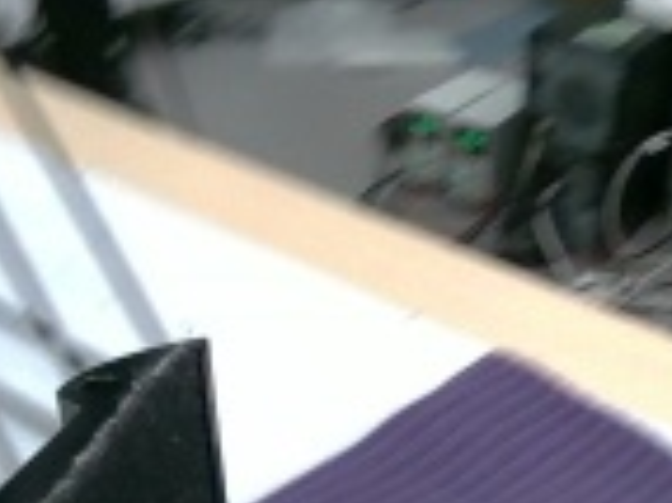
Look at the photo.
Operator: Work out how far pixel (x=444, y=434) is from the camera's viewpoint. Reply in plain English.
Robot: Pixel (x=444, y=434) sits 32 centimeters from the camera.
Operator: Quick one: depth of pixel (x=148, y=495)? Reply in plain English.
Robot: From the viewpoint of this photo, pixel (x=148, y=495) is 9 centimeters away.
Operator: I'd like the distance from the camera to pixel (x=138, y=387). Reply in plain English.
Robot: The estimated depth of pixel (x=138, y=387) from the camera is 9 centimeters.
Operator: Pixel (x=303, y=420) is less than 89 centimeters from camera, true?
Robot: Yes
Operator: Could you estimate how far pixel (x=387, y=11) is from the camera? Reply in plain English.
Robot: Relative to the camera, pixel (x=387, y=11) sits at a depth of 276 centimeters.
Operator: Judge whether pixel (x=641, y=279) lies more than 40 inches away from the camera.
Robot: Yes
